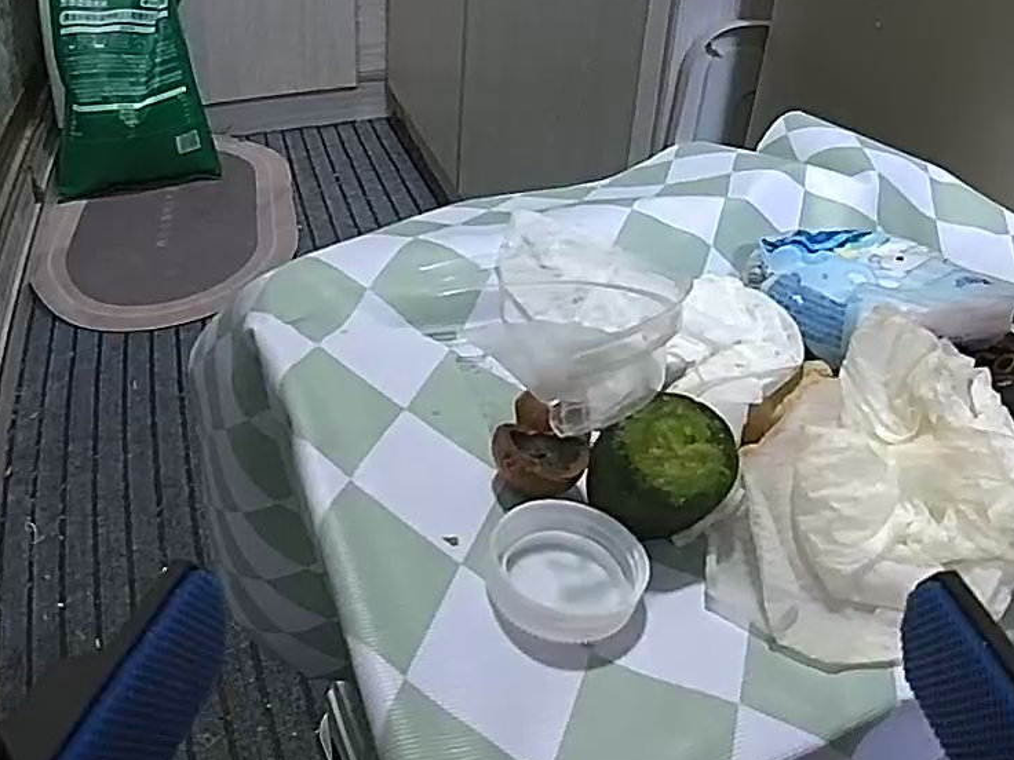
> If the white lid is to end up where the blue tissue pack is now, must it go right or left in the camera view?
right
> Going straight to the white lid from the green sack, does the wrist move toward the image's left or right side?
right
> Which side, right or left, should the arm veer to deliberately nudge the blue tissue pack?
right
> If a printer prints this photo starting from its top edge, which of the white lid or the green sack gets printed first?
the green sack
